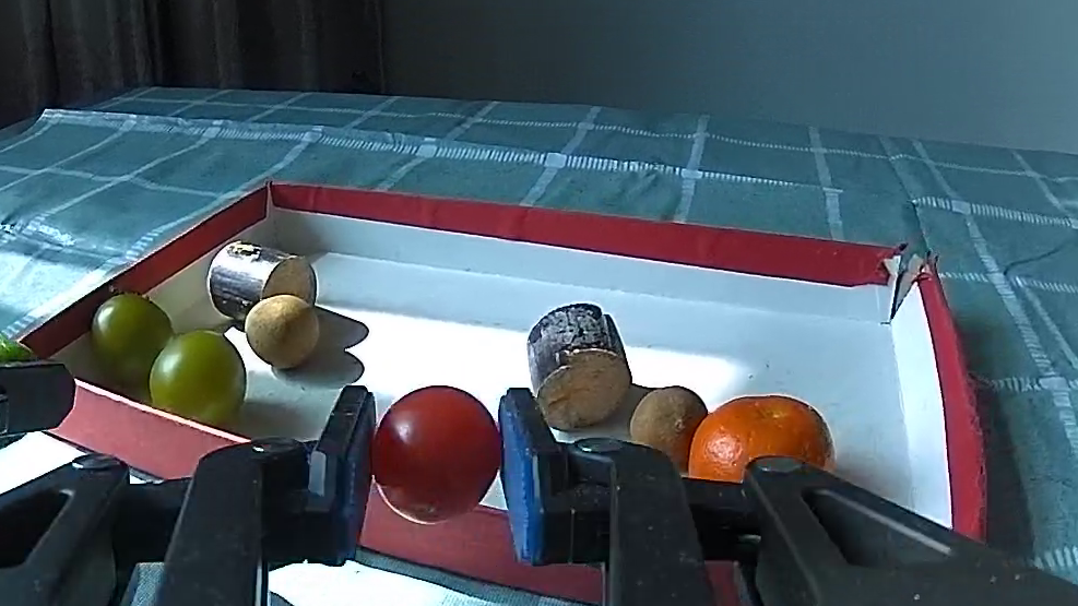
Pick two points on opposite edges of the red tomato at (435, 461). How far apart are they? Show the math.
True size ≈ 2.4 cm
Endpoints: (435, 385), (435, 523)
Size in pixels = 523 − 385 = 138 px
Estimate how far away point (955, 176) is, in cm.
49.4
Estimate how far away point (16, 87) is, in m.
0.964
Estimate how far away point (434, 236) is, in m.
0.394
